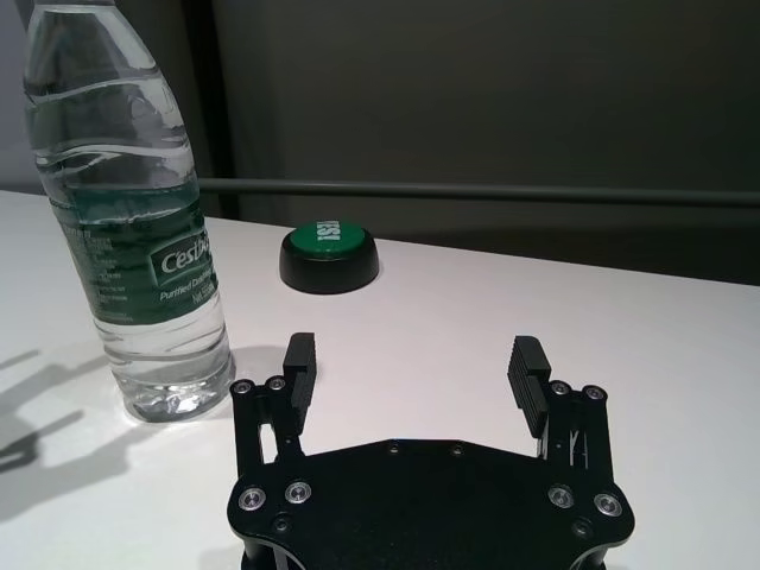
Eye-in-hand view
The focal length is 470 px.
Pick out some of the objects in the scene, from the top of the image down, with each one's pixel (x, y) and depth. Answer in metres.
- clear plastic water bottle: [109, 143], 0.185 m
- green and black button: [322, 257], 0.367 m

